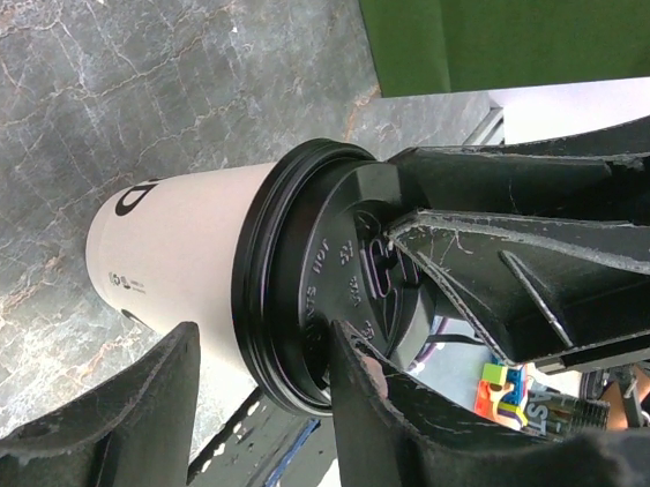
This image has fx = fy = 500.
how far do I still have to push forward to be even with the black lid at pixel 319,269 7 mm
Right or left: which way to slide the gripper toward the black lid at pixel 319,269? Right
